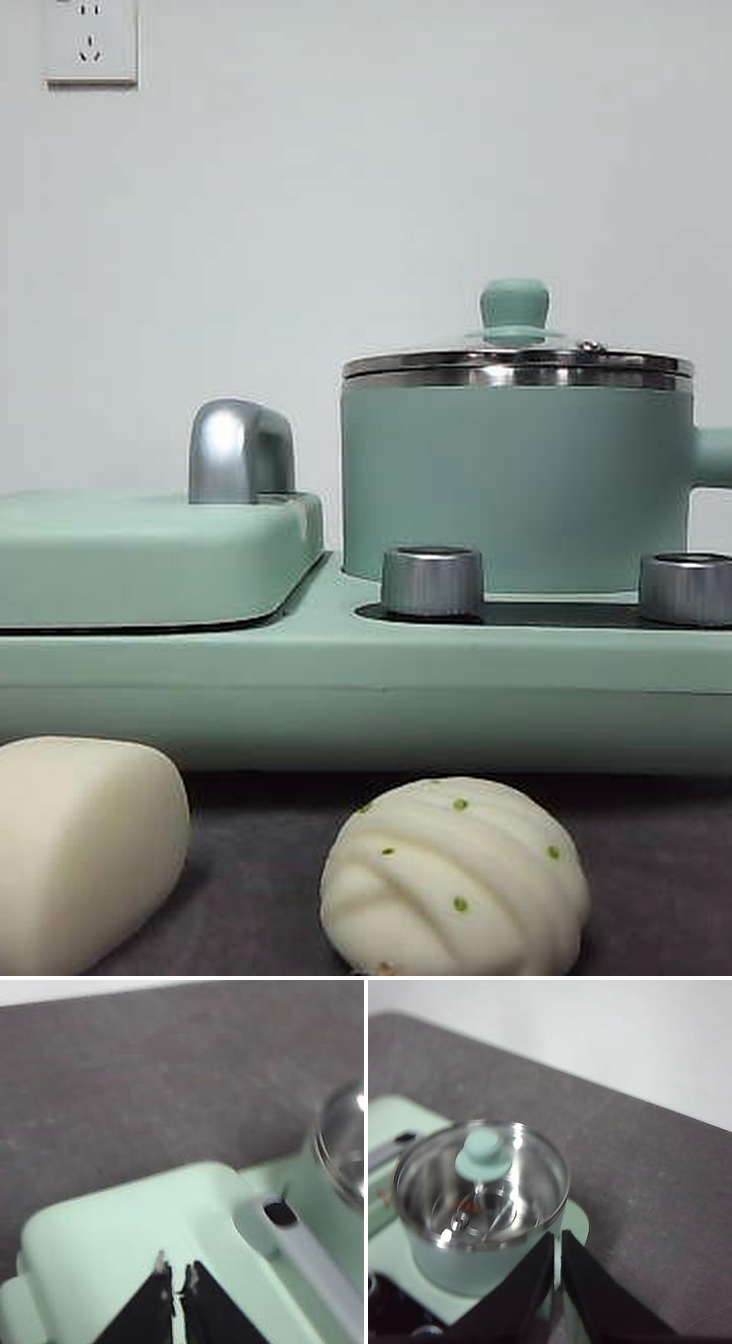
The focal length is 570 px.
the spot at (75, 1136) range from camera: 21.4in
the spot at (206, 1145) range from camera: 22.1in
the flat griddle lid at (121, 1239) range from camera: 14.4in
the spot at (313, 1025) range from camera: 29.3in
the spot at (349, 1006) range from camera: 31.2in
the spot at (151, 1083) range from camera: 24.2in
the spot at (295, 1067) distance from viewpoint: 26.5in
